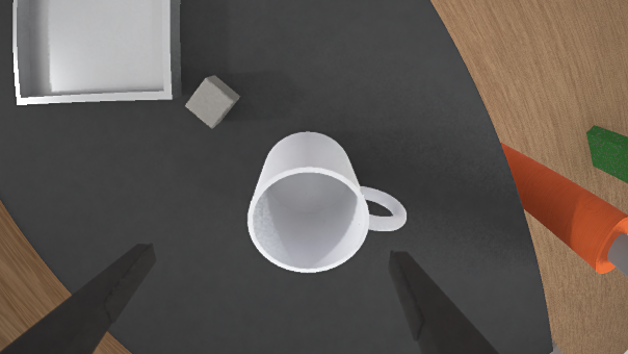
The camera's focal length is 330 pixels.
**Horizontal and vertical move so the jaws point at the tray at x=100, y=19?
A) left by 16.6cm / up by 12.4cm B) right by 16.6cm / up by 12.4cm C) left by 16.6cm / down by 12.4cm D) right by 16.6cm / down by 12.4cm**
A)

**How far forward must the end effector still travel before its fingertips draw level with the mug at x=314, y=205?
A) 14.7cm B) 103.5cm C) 28.1cm D) 54.0cm**
A)

**Figure out the distance from the fingertips to the block at x=212, y=101.
A) 14.1cm B) 9.1cm**
A)

**To line the hand up with the spot at pixel x=9, y=114, how far left or right, and how far up or down?
A) left by 31.4cm / up by 4.0cm B) right by 31.4cm / down by 4.0cm C) left by 31.4cm / down by 4.0cm D) right by 31.4cm / up by 4.0cm**
A)

**From the tips of the fingers, how far forward along the approach axis is the tray at x=100, y=19?
A) 146.1cm B) 14.4cm C) 31.2cm D) 67.5cm**
B)

**In gripper coordinates, how is the spot at pixel x=260, y=275 offset from the fingertips?
A) right by 2.7cm / up by 12.5cm / forward by 15.2cm B) left by 2.7cm / down by 12.5cm / forward by 15.2cm C) left by 2.7cm / up by 12.5cm / forward by 15.2cm D) right by 2.7cm / down by 12.5cm / forward by 15.2cm**
B)

